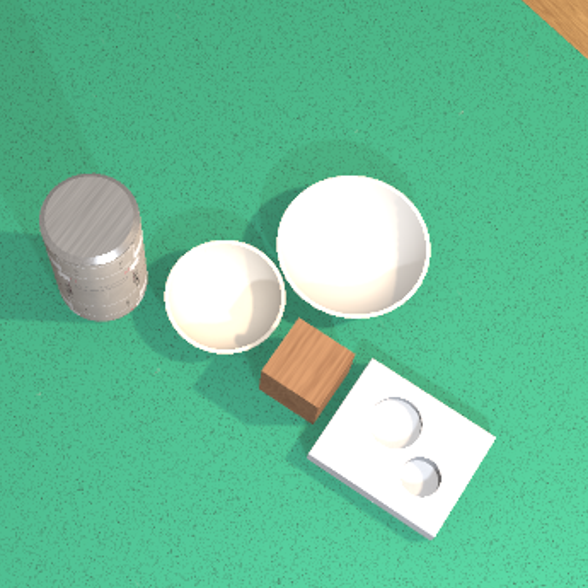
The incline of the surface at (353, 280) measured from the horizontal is 0°.
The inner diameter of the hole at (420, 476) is 2.9 centimetres.
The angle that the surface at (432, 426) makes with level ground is 1°.
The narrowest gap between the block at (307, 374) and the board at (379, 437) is 0.9 centimetres.
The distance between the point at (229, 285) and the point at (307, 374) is 10.6 centimetres.
